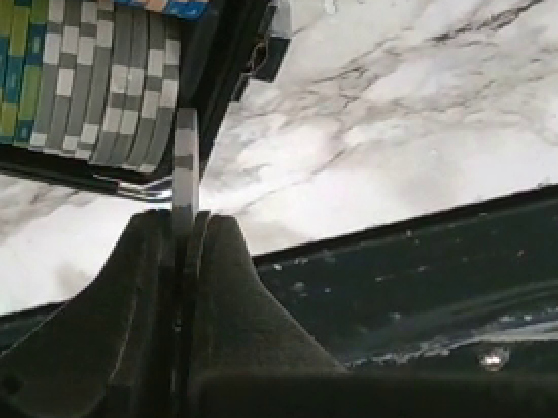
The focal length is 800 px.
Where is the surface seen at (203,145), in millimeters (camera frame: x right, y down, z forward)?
(-17, -15, 182)

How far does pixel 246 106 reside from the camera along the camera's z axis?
8.74 inches

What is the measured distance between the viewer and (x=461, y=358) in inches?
12.19

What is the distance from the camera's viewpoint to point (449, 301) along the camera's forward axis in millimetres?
293

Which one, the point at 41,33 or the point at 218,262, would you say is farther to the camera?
the point at 41,33

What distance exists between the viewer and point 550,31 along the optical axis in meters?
0.21

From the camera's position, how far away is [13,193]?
0.800 feet

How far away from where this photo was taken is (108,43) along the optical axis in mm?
157

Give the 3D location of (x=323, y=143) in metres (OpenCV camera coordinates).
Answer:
(0.013, -0.020, 0.233)

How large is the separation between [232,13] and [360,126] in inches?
3.16

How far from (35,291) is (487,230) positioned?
156 millimetres

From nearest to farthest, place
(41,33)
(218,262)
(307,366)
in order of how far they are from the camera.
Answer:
(307,366) → (218,262) → (41,33)

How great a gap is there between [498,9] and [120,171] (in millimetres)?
103

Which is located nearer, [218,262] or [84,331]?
[84,331]

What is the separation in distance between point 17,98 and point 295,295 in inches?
6.00

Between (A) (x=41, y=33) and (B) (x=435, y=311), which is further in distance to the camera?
(B) (x=435, y=311)

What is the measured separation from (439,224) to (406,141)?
1.60 inches

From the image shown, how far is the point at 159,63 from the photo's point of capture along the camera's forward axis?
160 millimetres

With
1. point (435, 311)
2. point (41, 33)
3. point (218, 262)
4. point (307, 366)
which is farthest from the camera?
point (435, 311)

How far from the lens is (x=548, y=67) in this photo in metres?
0.22

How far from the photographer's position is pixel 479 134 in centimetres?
23.4

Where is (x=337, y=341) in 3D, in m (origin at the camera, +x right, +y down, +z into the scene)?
(0.021, 0.049, 0.306)
